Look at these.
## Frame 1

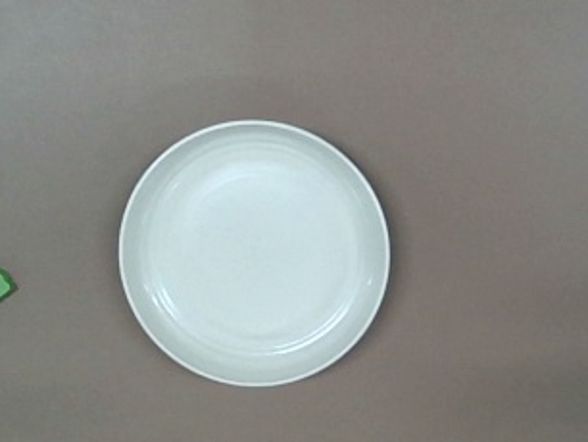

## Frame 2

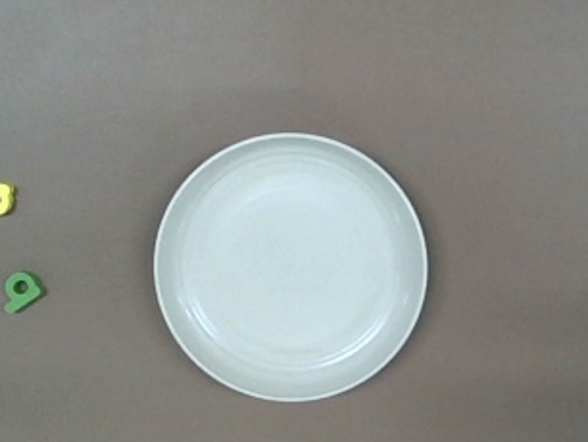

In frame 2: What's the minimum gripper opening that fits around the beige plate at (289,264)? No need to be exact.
about 199 mm
